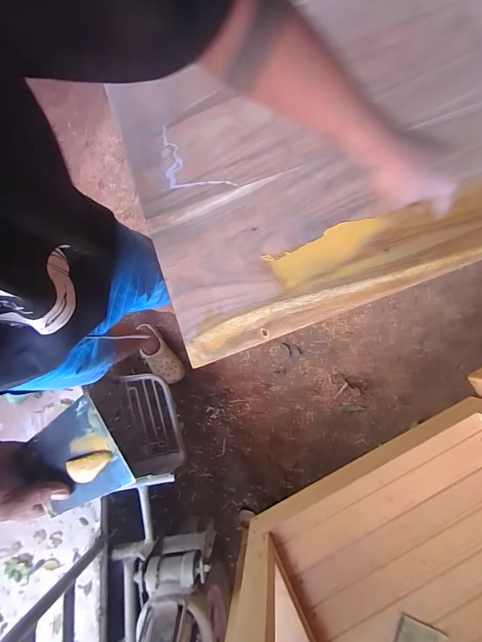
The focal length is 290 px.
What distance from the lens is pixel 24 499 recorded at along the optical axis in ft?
1.155

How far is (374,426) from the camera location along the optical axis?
1.089 metres

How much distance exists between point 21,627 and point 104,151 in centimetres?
158.6

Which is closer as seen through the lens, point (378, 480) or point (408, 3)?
point (408, 3)

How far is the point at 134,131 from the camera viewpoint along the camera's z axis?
471mm

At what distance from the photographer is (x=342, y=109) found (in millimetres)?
237

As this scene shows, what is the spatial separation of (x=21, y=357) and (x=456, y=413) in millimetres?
1021

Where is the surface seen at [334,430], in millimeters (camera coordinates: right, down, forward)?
(371, 409, 1122)

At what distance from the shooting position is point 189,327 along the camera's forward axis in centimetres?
43.1

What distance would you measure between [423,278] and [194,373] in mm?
994

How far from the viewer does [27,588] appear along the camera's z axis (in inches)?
34.21

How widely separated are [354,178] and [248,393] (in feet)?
3.006

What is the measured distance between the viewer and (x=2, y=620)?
863mm

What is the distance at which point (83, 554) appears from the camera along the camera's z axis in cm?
84.6

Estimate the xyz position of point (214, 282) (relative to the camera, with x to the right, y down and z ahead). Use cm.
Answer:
(-3.5, -6.2, 42.9)

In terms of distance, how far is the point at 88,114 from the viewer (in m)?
1.407

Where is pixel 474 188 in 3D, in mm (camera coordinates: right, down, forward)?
(368, -208, 389)

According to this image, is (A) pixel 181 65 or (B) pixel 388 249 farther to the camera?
(B) pixel 388 249

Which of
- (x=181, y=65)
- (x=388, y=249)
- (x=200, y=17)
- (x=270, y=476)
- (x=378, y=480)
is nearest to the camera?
(x=200, y=17)

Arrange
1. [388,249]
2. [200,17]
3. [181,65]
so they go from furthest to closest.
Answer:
[388,249], [181,65], [200,17]

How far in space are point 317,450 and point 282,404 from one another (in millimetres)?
207

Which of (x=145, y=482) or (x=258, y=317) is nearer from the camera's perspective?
(x=258, y=317)

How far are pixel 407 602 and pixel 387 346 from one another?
71.9cm
